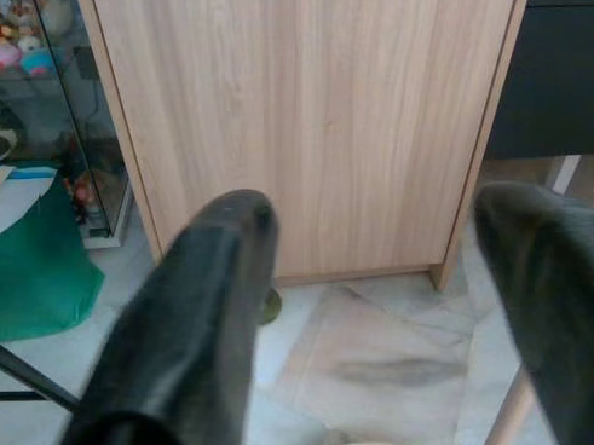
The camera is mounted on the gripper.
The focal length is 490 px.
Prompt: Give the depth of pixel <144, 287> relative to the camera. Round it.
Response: 0.07 m

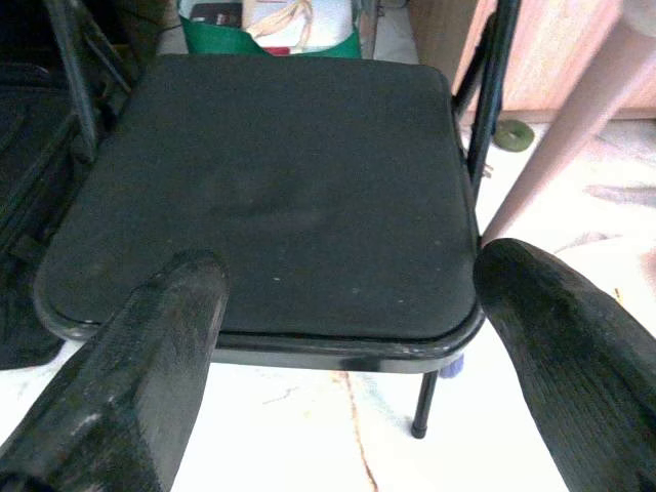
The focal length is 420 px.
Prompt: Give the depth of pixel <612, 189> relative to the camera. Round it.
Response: 0.94 m

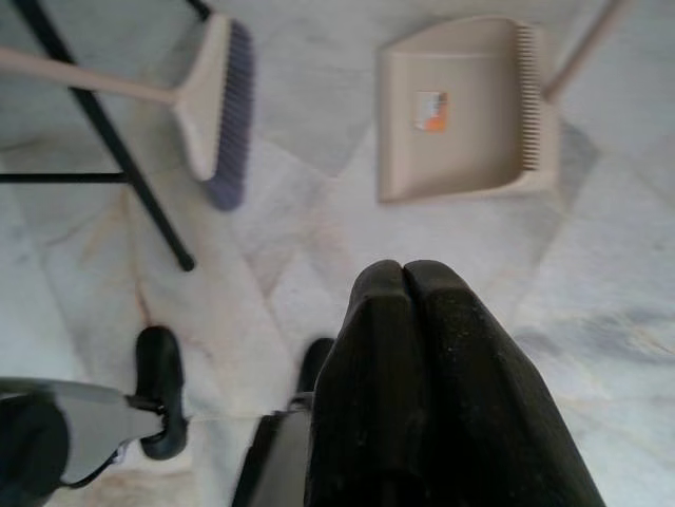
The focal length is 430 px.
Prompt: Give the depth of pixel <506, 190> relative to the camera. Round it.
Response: 0.58 m

